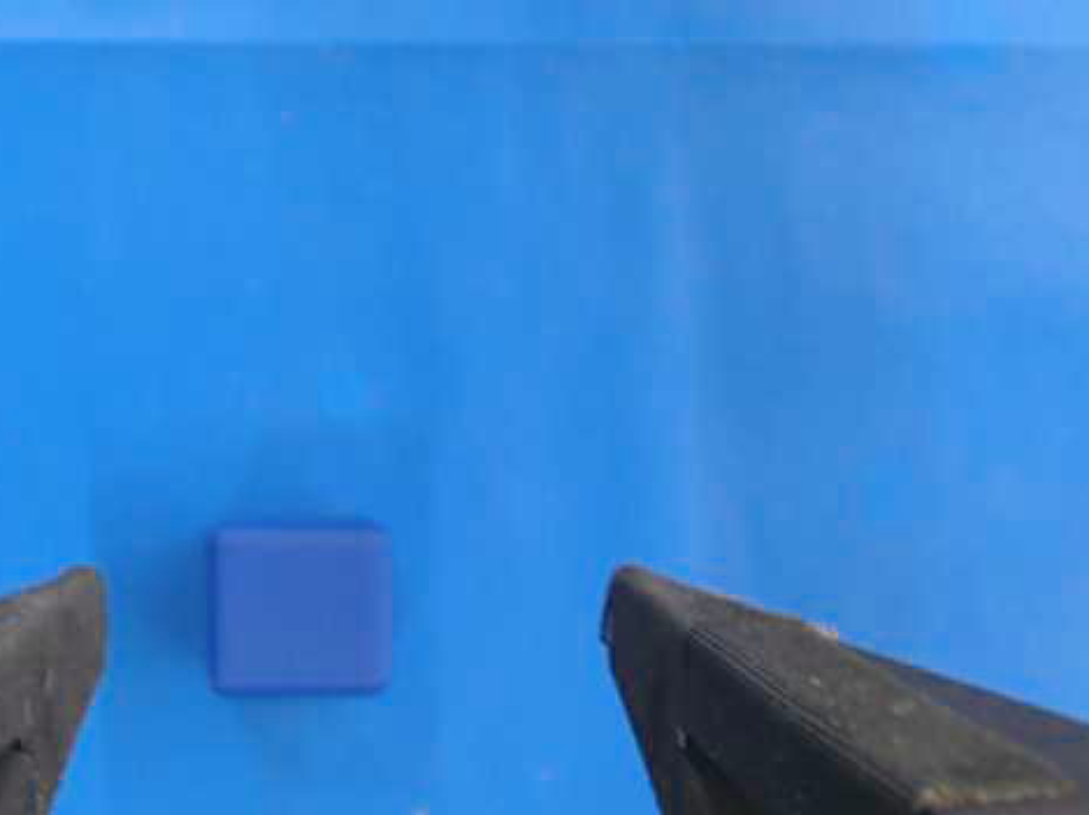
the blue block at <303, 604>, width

Around 3.8 centimeters across.

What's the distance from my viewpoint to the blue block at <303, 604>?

I'd estimate 30.8 centimeters.

